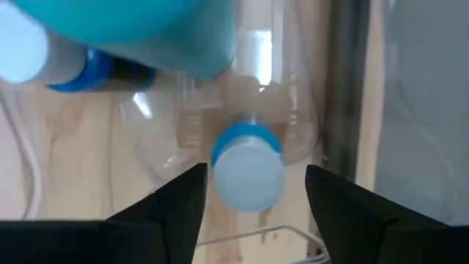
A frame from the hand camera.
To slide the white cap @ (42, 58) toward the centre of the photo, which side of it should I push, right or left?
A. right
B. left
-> B
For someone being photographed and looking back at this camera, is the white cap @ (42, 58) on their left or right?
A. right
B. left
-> A
